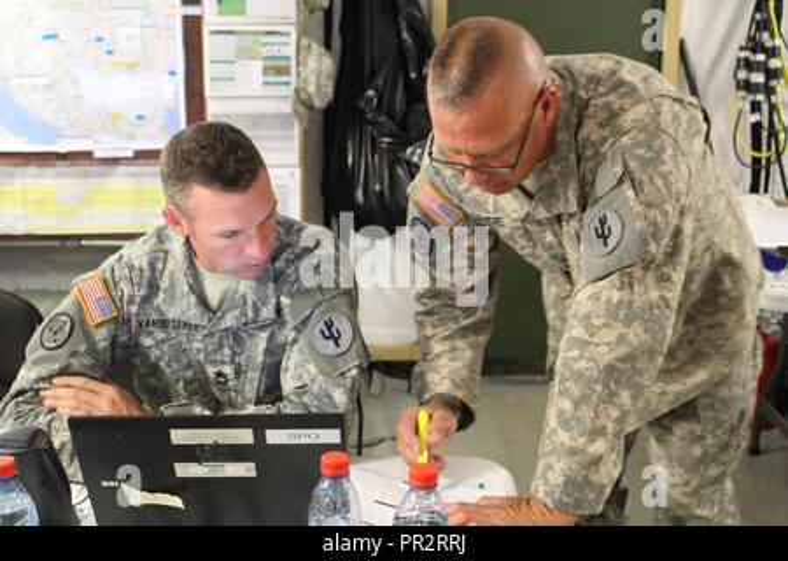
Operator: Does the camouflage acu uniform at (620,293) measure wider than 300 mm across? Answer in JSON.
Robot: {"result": true}
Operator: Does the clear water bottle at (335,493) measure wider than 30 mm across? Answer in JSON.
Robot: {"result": true}
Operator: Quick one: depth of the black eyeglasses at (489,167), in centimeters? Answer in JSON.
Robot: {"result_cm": 198.6}
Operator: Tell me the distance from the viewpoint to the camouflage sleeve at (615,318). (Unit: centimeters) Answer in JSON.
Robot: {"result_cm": 191.2}
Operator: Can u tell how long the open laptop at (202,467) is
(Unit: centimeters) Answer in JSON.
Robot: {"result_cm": 32.7}
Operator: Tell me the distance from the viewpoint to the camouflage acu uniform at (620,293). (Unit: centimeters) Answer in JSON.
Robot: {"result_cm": 191.4}
